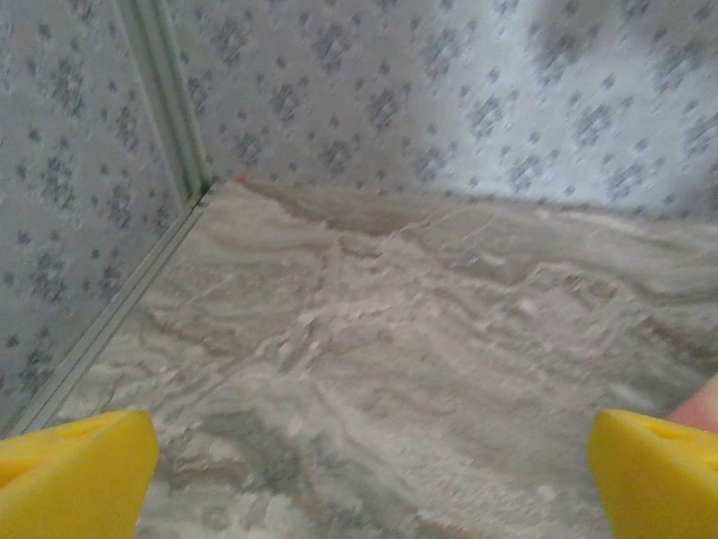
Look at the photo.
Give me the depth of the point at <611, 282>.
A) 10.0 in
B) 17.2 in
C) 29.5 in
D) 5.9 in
B) 17.2 in
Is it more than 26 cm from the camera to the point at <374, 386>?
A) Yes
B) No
A) Yes
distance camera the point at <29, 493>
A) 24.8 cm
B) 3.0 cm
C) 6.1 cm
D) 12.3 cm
C) 6.1 cm
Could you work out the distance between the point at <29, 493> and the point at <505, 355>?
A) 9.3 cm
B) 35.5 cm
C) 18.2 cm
B) 35.5 cm
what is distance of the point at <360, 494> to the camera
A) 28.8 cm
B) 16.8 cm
A) 28.8 cm
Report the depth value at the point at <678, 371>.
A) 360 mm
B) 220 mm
A) 360 mm
